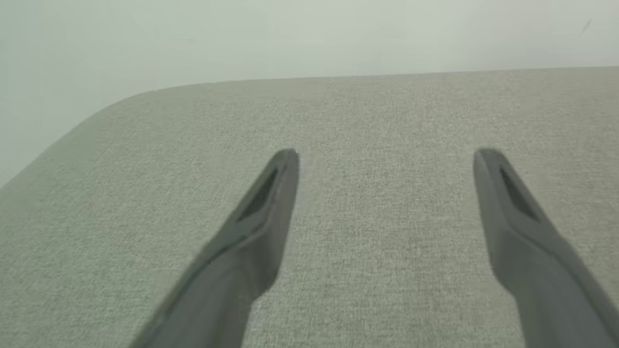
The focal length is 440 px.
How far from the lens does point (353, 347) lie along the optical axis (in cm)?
20.2

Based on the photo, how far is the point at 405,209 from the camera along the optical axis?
261 mm

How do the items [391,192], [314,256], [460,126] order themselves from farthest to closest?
1. [460,126]
2. [391,192]
3. [314,256]

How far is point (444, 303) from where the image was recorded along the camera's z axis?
0.680 feet

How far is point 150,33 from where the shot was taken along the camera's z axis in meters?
0.651

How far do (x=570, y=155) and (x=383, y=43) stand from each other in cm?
38.1

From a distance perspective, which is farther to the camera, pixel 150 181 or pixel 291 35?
pixel 291 35

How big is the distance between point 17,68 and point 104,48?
153 millimetres

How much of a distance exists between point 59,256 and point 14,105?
1.923 ft

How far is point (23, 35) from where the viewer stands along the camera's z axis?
685mm

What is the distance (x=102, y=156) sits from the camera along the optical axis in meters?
0.395

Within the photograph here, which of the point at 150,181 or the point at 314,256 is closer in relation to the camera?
the point at 314,256

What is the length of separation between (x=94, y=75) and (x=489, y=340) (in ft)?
2.280

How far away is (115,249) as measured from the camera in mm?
285

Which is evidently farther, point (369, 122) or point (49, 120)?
point (49, 120)

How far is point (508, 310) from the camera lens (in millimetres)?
197

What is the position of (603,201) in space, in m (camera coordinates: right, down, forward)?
(0.178, 0.017, 0.234)

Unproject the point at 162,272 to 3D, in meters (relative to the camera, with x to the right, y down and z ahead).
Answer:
(-0.080, 0.055, 0.260)

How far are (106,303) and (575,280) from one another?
24.5cm

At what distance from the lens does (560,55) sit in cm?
56.4

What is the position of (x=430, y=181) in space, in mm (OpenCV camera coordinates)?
(81, 5, 277)

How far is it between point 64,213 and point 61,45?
46.0 cm

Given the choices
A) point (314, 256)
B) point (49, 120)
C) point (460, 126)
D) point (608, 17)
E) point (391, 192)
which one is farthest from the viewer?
point (49, 120)
